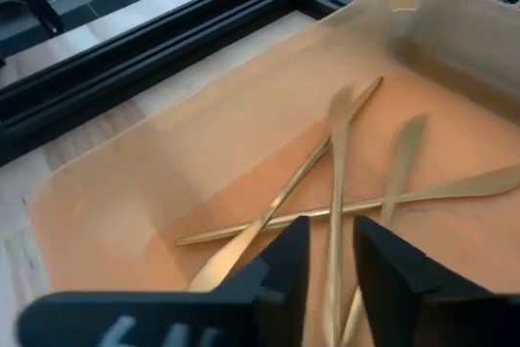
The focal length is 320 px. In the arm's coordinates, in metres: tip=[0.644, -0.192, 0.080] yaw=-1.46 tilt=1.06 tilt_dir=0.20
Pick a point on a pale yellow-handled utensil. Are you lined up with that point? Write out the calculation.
Pale yellow-handled utensil: at (504, 179)
Spot straight below the gripper: (344, 296)
Offset right in the picture ≈ 0.103 m
Offset up in the picture ≈ 0.067 m
Picture right, in the arm's axes = (cos(yaw), sin(yaw)) = (cos(-1.46), sin(-1.46)) = (0.111, -0.994)
Picture up, in the arm's axes = (-sin(yaw), cos(yaw)) = (0.994, 0.111)
Move = offset right × picture right + offset up × picture up = 0.103 × (0.111, -0.994) + 0.067 × (0.994, 0.111) = (0.078, -0.095) m
New position = tip + move = (0.644, -0.192) + (0.078, -0.095) = (0.722, -0.287) m
Length of the move = √(0.078² + (-0.095)²) = 0.123 m
Lined up (within 0.02 m)? 0.123 ≥ 0.02, so no
